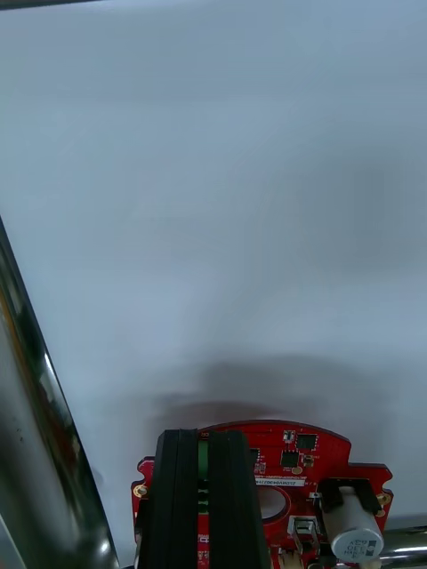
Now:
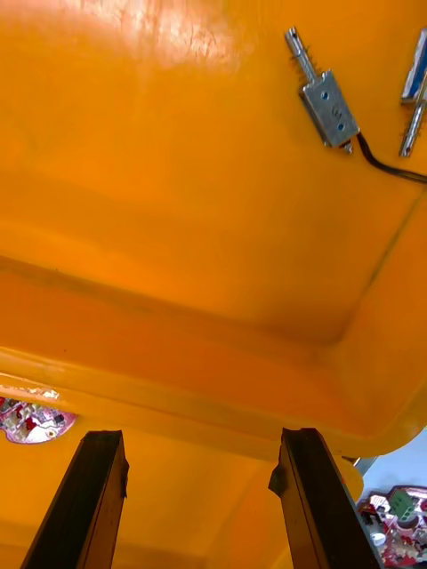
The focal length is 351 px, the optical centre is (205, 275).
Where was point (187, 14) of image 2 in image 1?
out of view
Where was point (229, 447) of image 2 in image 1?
out of view
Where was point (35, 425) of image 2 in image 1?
out of view
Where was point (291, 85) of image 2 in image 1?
out of view
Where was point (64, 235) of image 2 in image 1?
out of view
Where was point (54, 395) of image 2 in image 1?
out of view
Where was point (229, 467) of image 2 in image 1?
out of view
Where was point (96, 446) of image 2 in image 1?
on the gripper
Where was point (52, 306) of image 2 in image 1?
out of view
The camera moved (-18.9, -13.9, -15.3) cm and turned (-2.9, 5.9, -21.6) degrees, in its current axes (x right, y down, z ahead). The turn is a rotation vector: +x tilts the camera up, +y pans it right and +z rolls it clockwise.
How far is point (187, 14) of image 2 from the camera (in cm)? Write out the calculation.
In image 1: out of view, so can't triangulate
Depth by eye ≈ 15.2 cm
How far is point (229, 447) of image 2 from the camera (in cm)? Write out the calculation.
In image 1: out of view, so can't triangulate
Depth by eye ≈ 17.4 cm
